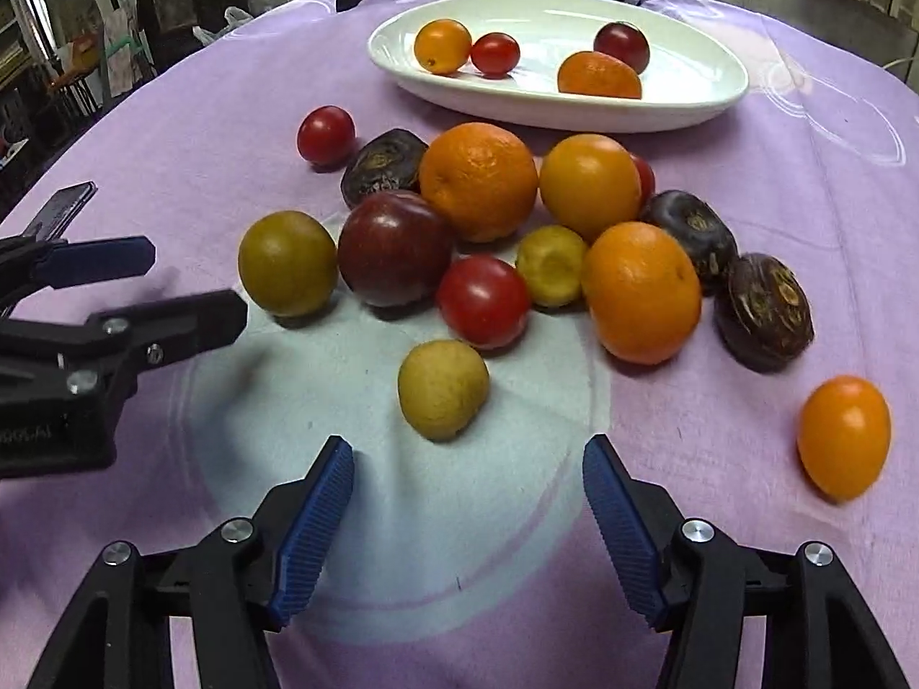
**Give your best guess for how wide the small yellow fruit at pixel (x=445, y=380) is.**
Approximately 27 millimetres.

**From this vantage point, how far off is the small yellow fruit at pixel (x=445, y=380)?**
Approximately 119 millimetres.

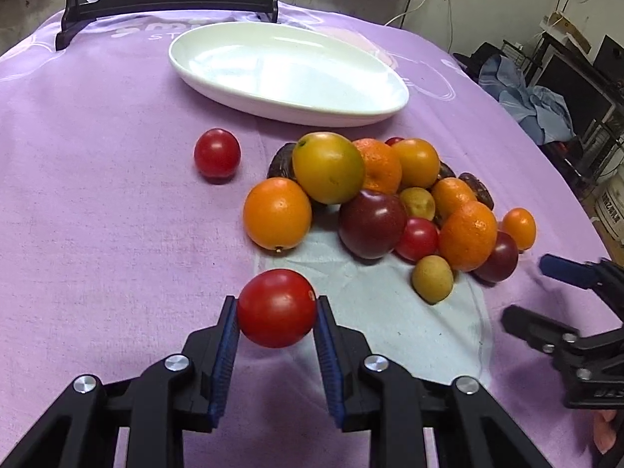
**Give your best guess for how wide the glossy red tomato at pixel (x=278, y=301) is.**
Approximately 29 millimetres.

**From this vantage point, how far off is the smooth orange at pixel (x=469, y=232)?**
Approximately 150 millimetres.

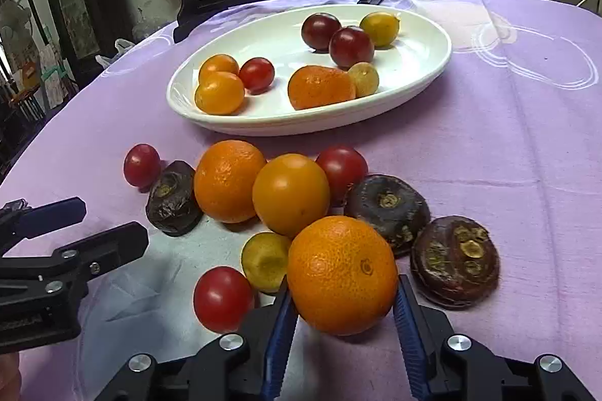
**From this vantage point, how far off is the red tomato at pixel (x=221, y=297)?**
Approximately 121 millimetres.

